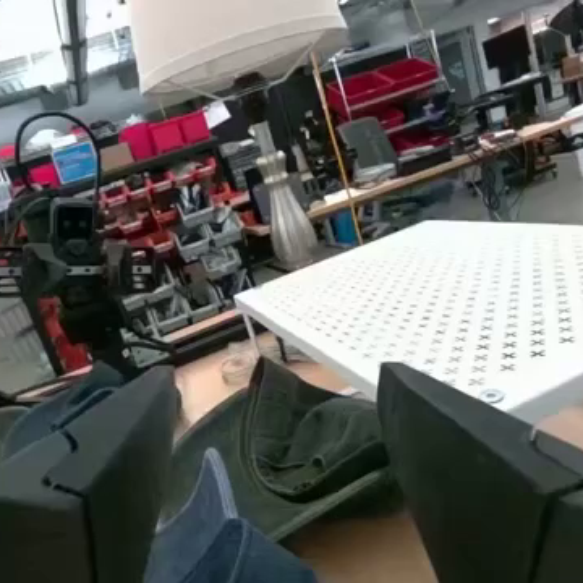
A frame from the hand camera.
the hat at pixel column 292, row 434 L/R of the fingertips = right
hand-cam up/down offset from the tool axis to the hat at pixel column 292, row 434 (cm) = down: 21.9
